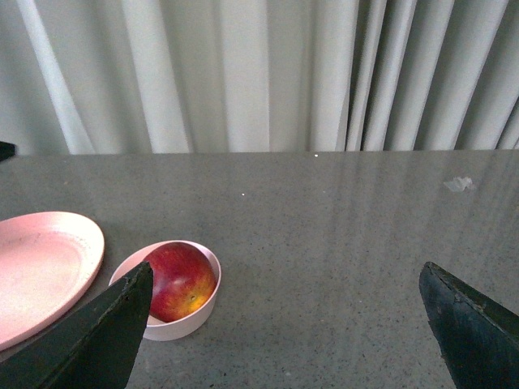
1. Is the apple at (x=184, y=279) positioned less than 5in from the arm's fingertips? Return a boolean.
false
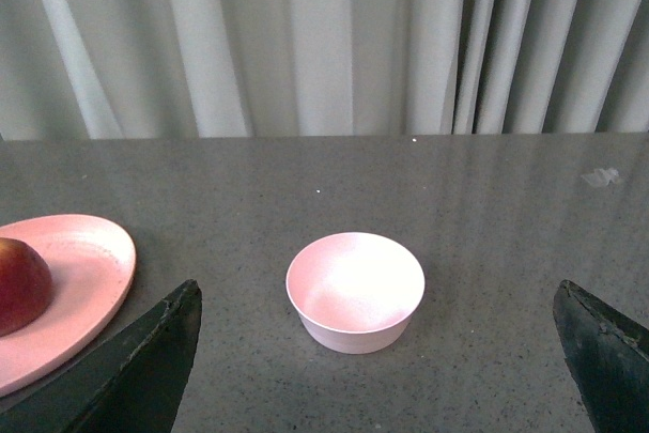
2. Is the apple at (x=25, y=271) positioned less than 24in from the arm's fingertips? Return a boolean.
true
